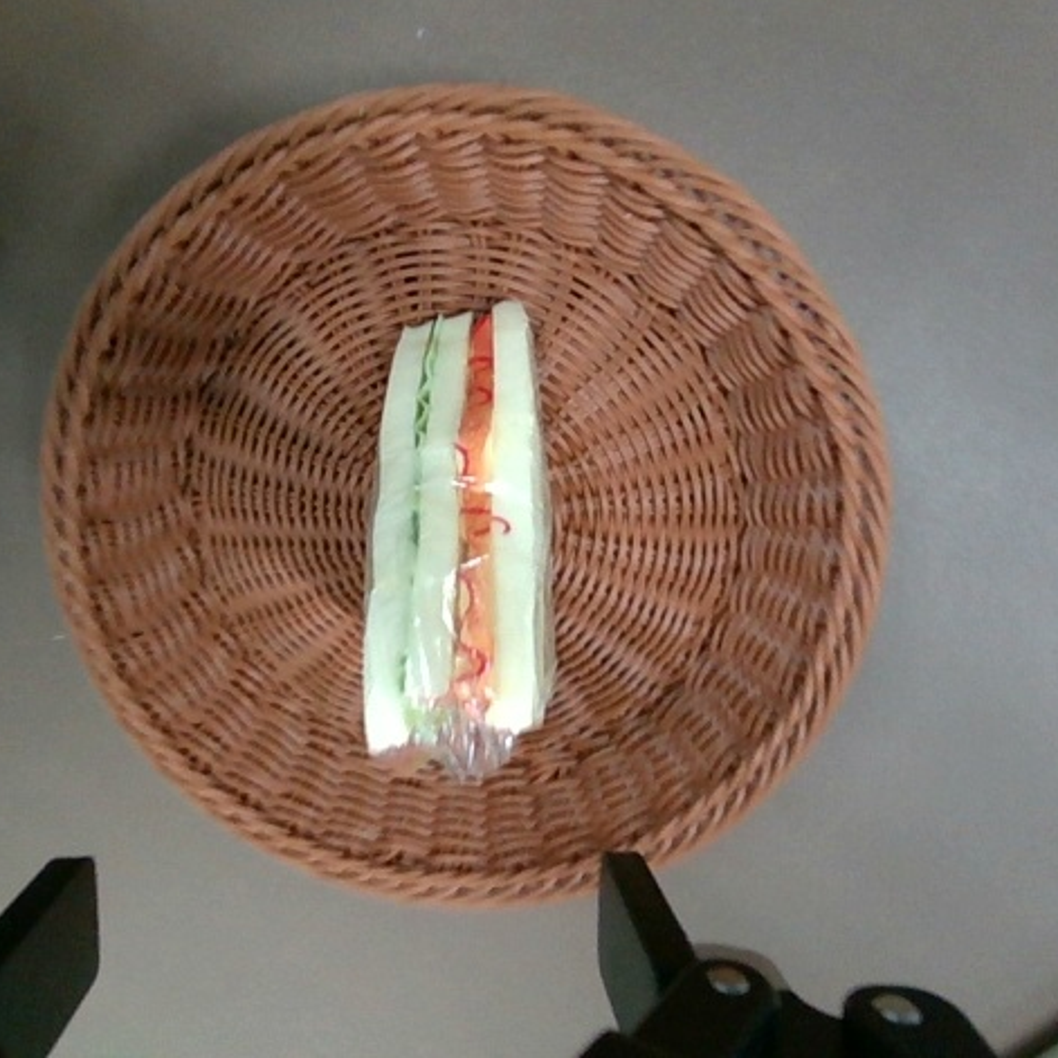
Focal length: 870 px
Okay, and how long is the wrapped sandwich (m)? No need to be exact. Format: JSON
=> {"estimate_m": 0.16}
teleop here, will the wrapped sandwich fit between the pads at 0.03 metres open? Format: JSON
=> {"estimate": false}
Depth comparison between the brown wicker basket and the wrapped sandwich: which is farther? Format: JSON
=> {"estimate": "brown wicker basket"}
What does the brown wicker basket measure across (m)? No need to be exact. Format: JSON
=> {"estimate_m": 0.28}
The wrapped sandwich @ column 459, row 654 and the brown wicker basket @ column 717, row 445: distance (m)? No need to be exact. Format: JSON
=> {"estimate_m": 0.13}
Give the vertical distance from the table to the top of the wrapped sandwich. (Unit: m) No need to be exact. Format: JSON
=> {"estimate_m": 0.10}
